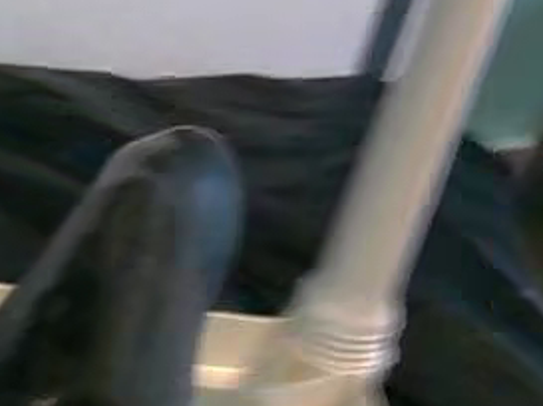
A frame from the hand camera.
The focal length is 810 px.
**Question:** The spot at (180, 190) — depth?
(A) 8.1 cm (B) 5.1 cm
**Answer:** (A) 8.1 cm

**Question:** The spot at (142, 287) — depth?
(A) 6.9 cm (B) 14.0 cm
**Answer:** (A) 6.9 cm

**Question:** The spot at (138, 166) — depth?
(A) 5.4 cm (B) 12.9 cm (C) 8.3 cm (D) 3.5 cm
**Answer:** (C) 8.3 cm

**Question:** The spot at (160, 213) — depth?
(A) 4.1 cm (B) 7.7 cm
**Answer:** (B) 7.7 cm

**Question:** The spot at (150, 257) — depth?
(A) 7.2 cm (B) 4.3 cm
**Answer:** (A) 7.2 cm

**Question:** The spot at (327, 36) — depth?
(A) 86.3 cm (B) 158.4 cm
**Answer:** (A) 86.3 cm

